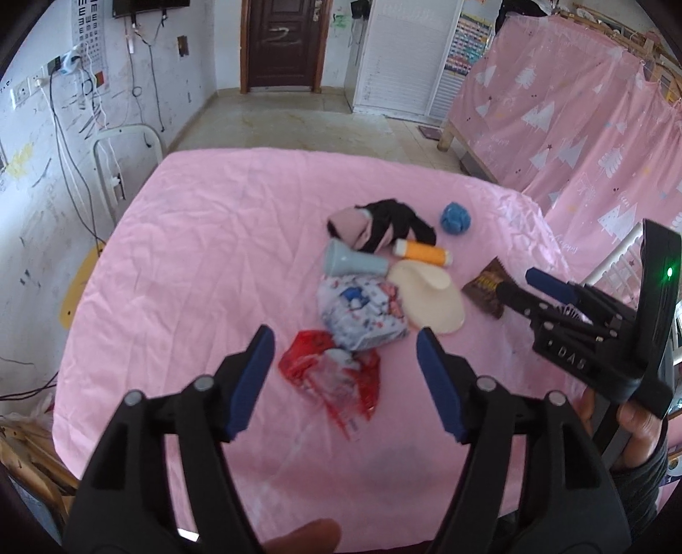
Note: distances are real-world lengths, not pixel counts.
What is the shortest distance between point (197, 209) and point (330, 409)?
223 mm

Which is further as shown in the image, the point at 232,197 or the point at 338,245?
the point at 232,197

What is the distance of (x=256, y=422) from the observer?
140 millimetres

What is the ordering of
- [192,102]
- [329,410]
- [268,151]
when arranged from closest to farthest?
[329,410] < [268,151] < [192,102]

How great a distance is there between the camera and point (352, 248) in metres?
0.21

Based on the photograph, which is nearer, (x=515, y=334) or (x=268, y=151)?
(x=515, y=334)

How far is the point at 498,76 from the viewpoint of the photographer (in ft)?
3.89

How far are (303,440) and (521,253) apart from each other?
11.81 inches

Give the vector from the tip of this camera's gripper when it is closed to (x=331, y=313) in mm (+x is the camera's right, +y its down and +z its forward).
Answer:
(-8, -7, 31)

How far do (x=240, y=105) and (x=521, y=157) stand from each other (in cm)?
241.6

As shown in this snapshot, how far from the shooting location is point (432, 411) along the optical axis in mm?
159

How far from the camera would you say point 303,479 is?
0.12 metres

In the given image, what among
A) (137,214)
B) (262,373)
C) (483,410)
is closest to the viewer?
(483,410)

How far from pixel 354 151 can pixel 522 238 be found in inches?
66.13

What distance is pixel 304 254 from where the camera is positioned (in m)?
0.22

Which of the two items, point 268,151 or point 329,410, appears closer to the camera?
point 329,410

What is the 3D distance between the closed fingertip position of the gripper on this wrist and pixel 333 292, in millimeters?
43

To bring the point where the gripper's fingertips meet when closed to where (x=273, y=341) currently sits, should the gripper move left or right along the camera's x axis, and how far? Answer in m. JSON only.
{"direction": "left", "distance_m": 0.031}

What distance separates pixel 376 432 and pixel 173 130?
2140 millimetres

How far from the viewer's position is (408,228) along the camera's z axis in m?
0.23

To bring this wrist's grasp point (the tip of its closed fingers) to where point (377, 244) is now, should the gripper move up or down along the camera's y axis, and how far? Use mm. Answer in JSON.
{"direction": "up", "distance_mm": 55}

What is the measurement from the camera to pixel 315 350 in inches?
5.85

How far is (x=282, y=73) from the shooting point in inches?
86.34

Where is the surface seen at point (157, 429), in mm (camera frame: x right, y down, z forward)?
(-59, 51, 56)

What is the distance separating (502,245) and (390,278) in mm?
159

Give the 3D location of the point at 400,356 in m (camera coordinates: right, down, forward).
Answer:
(0.040, 0.063, 0.182)

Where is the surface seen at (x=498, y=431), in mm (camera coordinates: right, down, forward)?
(42, 44, 52)
